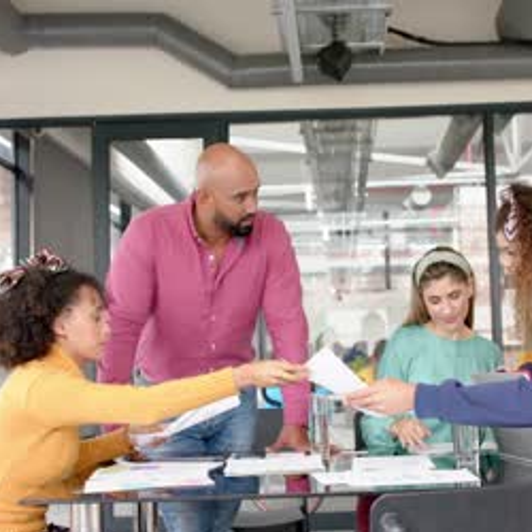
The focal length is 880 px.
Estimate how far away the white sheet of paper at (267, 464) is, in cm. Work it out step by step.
Opposite edges: (224, 466), (323, 462)
True size ≈ 21.1 cm
Apparent size = √((323 − 224)² + (466 − 462)²) = 99 px
Distance = focal length × true size / apparent size = 880 × 21.1 / 99 = 187.6 cm
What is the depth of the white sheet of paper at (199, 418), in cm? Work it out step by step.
Opposite edges: (158, 435), (240, 400)
True size ≈ 21.1 cm
Apparent size = √((240 − 158)² + (435 − 400)²) = 89 px
Distance = focal length × true size / apparent size = 880 × 21.1 / 89 = 208.6 cm
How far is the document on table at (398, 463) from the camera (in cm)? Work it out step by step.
Opposite edges: (351, 466), (434, 463)
True size ≈ 17.7 cm
Apparent size = √((434 − 351)² + (466 − 463)²) = 83 px
Distance = focal length × true size / apparent size = 880 × 17.7 / 83 = 187.7 cm
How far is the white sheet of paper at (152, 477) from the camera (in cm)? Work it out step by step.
Opposite edges: (91, 474), (221, 466)
True size ≈ 26.4 cm
Apparent size = √((221 − 91)² + (474 − 466)²) = 130 px
Distance = focal length × true size / apparent size = 880 × 26.4 / 130 = 178.7 cm
